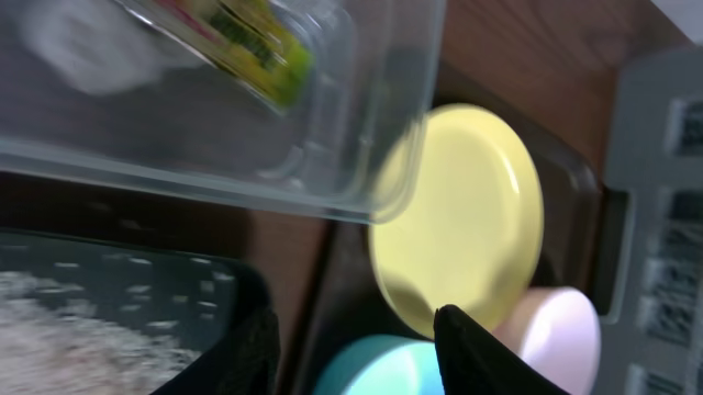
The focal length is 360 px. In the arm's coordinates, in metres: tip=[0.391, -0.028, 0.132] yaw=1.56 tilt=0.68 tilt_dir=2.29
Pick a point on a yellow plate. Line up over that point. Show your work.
Yellow plate: at (455, 251)
Where the gripper would land: (233, 248)
Gap right in the picture: about 0.181 m
Gap up in the picture: about -0.015 m
Picture right, in the arm's axes = (cos(yaw), sin(yaw)) = (cos(1.56), sin(1.56)) = (0.011, 1.000)
Picture up, in the arm's axes = (-sin(yaw), cos(yaw)) = (-1.000, 0.011)
Move = gap right * picture right + gap up * picture up = 0.181 * (0.011, 1.000) + (-0.015) * (-1.000, 0.011) = (0.017, 0.181) m
Target = tip + move = (0.391, -0.028) + (0.017, 0.181) = (0.408, 0.153) m
Length of the move = sqrt(0.017^2 + 0.181^2) = 0.182 m
Lined up to begin with (within 0.02 m)? 0.182 >= 0.02, so no
